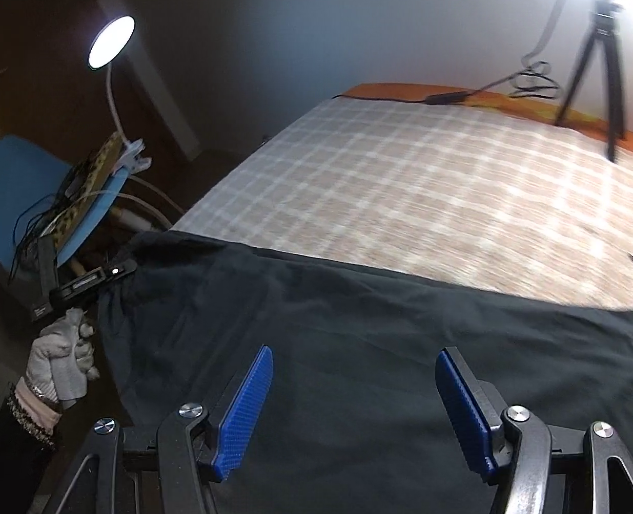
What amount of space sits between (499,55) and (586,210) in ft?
0.906

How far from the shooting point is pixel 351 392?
178 mm

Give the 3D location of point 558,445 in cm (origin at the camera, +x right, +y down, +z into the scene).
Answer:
(6.1, 4.9, 5.3)

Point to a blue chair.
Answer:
[4,188]

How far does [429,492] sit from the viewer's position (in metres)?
0.125

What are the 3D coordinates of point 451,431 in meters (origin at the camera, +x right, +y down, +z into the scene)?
(0.071, 0.096, 0.143)

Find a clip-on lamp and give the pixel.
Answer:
[112, 42]

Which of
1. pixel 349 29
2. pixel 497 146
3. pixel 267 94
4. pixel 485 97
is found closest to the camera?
pixel 497 146

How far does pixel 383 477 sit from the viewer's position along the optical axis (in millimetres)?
139

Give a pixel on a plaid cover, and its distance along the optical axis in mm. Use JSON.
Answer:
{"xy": [450, 177], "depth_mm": 288}

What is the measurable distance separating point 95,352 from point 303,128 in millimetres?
437

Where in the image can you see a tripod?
(613,83)

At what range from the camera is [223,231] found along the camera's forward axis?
368 millimetres

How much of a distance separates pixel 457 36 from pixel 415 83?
0.435 ft

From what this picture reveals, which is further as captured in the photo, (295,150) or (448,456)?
(295,150)

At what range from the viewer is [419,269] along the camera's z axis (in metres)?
0.235

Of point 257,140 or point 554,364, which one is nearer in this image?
point 554,364

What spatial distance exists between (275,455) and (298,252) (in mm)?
180

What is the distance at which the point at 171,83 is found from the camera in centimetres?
123.8

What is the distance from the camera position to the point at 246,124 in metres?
1.071

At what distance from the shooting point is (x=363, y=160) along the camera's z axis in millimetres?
359
